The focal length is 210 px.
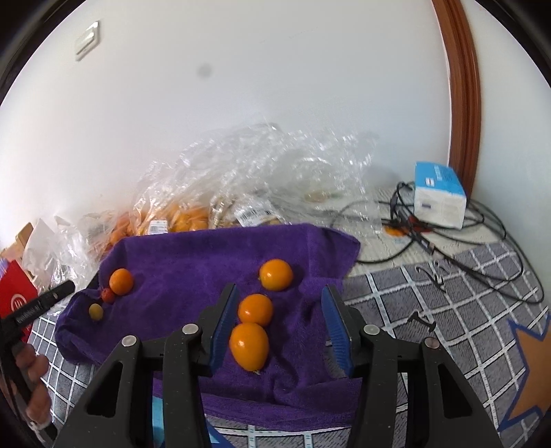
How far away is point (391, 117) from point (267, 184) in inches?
11.07

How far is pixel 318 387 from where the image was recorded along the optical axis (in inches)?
4.20

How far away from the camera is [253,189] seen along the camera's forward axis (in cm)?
32.0

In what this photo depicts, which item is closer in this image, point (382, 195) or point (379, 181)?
point (382, 195)

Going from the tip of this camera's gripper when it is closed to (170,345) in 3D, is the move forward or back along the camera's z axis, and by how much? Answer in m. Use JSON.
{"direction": "back", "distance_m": 0.067}

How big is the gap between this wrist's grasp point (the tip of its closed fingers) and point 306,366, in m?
0.07

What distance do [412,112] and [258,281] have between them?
42.7 centimetres

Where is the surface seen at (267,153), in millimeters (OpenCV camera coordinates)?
(-20, -129, 321)

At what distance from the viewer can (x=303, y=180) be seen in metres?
0.32

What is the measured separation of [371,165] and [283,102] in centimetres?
20.9

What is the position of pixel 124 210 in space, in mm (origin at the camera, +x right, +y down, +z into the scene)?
(-351, -54, 384)

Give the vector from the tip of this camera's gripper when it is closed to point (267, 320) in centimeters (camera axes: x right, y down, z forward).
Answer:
(-1.2, 3.9, 4.7)

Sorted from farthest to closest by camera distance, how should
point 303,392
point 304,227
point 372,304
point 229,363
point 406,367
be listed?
1. point 304,227
2. point 372,304
3. point 229,363
4. point 303,392
5. point 406,367

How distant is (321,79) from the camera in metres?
0.29

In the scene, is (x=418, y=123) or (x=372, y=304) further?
(x=418, y=123)

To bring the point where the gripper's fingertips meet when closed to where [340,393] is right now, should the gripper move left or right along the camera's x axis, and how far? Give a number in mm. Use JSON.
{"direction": "right", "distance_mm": 37}

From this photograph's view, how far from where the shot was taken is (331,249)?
0.793ft

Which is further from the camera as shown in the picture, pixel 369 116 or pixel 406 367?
pixel 369 116

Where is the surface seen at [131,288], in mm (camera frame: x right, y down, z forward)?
(-212, 77, 241)

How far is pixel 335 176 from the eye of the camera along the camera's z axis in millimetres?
313

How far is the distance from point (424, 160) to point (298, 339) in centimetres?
44.7

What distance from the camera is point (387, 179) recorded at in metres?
0.39

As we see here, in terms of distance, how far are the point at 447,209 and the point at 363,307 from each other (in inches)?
8.16

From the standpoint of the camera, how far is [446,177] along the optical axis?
265 mm

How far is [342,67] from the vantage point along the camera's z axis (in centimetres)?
27.8

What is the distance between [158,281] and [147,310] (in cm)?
5.2

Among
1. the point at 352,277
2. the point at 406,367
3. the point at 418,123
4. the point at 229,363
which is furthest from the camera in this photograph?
the point at 418,123
